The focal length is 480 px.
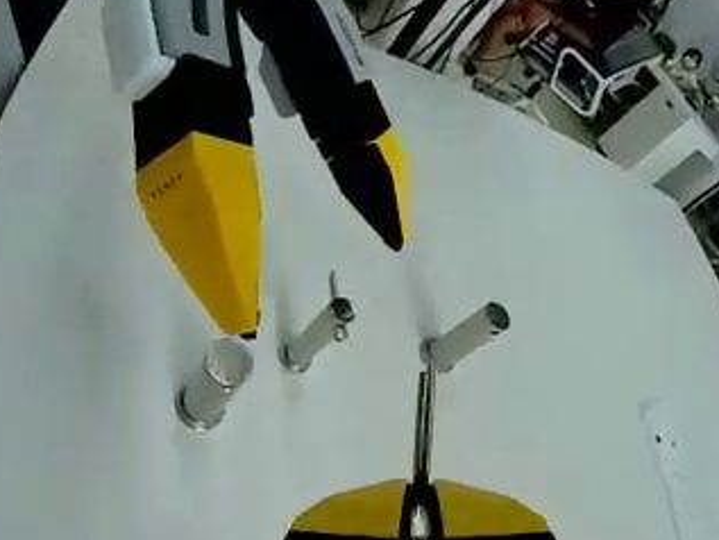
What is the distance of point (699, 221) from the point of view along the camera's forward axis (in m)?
3.760

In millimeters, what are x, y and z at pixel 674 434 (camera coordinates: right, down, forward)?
(348, 185, 432)

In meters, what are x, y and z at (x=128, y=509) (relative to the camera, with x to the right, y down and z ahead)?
(-0.107, 0.107, 0.181)

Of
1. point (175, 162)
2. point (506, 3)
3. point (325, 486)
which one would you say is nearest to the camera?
point (175, 162)

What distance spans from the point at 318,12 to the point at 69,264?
0.181m

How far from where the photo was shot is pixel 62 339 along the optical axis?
20.7 centimetres

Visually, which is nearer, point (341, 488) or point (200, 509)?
point (200, 509)

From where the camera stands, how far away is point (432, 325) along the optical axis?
0.337 m

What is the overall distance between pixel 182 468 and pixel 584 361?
35.7 cm

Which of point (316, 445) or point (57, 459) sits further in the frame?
point (316, 445)

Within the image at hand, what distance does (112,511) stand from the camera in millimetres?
177

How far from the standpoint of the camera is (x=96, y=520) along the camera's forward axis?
6.72 inches

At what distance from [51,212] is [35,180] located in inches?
1.07

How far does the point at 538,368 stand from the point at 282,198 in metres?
0.242

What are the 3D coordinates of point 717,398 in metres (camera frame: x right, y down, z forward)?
(0.515, 0.187, 0.540)

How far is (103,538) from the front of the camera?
0.168 metres

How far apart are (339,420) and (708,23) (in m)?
6.005

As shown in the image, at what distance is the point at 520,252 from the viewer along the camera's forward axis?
0.449 m

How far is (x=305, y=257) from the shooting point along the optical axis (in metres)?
0.314

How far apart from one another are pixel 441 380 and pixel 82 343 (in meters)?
0.222

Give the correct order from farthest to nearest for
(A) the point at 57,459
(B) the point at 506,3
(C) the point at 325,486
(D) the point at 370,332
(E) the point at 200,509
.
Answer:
(B) the point at 506,3
(D) the point at 370,332
(C) the point at 325,486
(E) the point at 200,509
(A) the point at 57,459

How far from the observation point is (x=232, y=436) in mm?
227

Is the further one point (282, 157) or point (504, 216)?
point (504, 216)
